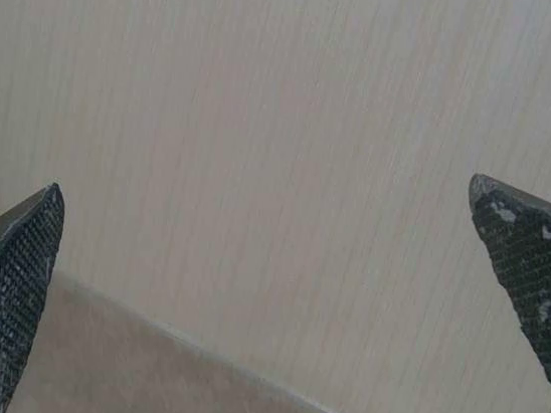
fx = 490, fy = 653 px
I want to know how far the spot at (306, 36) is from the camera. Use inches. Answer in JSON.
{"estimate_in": 30.7}

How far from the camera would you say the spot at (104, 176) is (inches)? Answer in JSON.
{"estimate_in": 33.7}

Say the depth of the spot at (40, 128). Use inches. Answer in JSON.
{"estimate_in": 33.2}

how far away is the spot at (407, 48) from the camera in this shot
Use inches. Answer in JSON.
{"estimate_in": 30.4}

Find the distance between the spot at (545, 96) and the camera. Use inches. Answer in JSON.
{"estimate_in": 29.6}

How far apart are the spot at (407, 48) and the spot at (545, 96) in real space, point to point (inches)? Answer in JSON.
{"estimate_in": 7.9}

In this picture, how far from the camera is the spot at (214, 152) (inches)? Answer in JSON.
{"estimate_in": 32.8}

